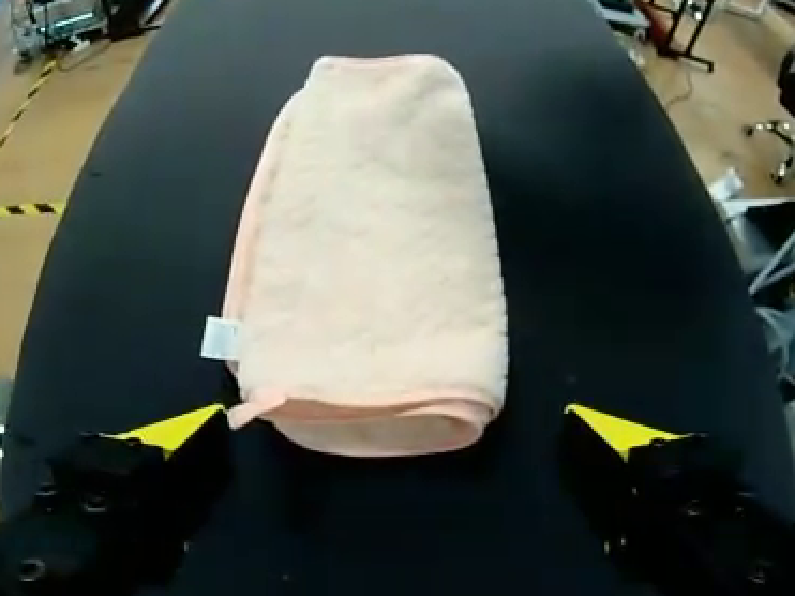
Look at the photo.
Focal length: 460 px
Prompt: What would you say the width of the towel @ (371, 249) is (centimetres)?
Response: Best guess: 20 cm.

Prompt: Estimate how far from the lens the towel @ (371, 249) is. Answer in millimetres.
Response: Its depth is about 316 mm.

